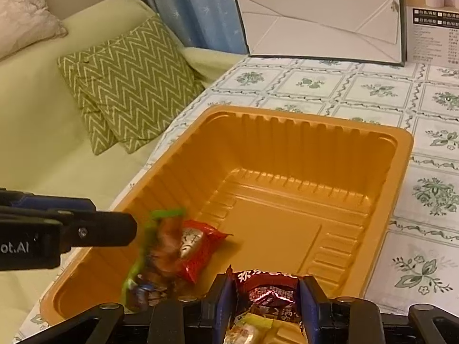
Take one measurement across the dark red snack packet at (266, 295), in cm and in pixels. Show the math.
True size ≈ 1.8 cm
Opposite edges: (264, 316), (269, 272)
Apparent size = √((269 - 264)² + (316 - 272)²) = 44 px
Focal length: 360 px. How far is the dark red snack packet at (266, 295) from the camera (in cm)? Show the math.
Distance from the camera = focal length · true size / apparent size = 360 · 1.8 / 44 = 14.7 cm
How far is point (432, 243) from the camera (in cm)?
27.8
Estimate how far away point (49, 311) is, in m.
0.226
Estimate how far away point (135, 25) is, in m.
1.159
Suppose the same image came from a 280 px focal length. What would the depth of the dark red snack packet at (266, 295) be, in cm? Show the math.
Distance from the camera = focal length · true size / apparent size = 280 · 1.8 / 44 = 11.5 cm
